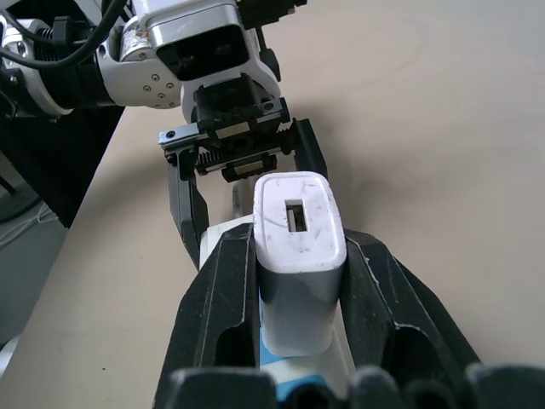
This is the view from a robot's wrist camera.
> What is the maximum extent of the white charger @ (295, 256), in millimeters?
roughly 56 mm
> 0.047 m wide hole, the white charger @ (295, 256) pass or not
yes
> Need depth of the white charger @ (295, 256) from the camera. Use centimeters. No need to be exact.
roughly 8 cm
